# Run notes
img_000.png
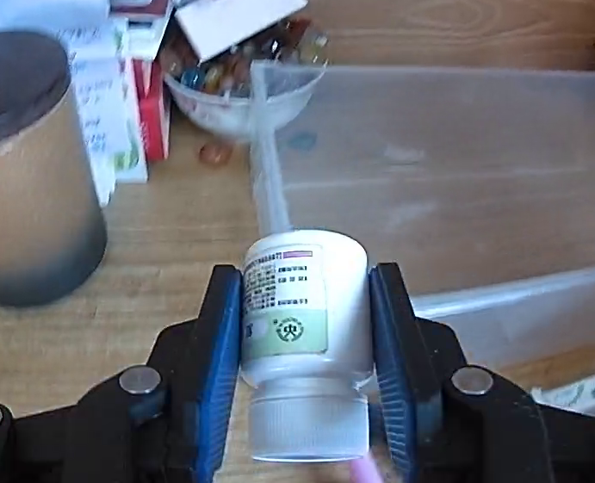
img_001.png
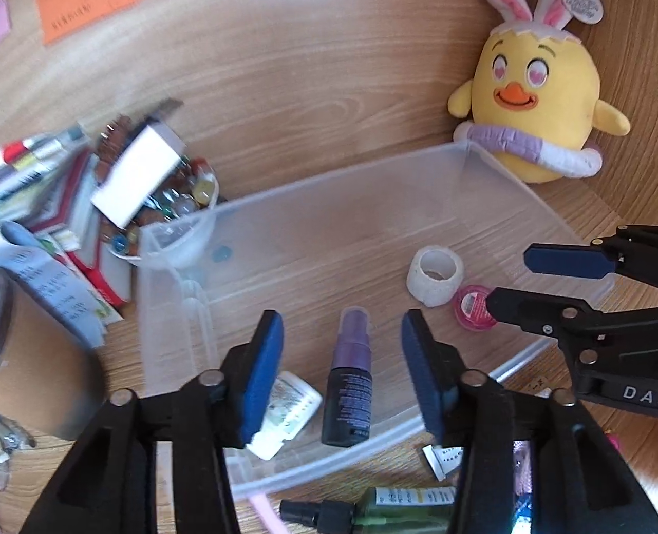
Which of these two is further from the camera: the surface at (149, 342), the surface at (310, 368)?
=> surface at (310, 368)
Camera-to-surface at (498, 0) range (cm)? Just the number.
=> 20.1
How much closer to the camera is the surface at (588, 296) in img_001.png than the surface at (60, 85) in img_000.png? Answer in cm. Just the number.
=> 4.5
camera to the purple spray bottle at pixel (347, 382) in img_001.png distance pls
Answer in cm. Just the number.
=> 16.3
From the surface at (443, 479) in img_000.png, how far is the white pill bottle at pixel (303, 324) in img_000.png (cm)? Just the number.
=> 4.4
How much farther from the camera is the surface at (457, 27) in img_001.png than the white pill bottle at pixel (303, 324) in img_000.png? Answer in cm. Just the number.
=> 14.6
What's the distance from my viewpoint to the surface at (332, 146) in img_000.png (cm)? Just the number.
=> 31.5
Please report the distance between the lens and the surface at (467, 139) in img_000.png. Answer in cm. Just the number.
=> 32.1
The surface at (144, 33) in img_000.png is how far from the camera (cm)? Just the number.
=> 24.8
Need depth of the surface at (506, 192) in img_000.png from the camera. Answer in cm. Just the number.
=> 32.5
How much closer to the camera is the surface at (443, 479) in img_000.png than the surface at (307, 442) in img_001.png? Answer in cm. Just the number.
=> 9.8
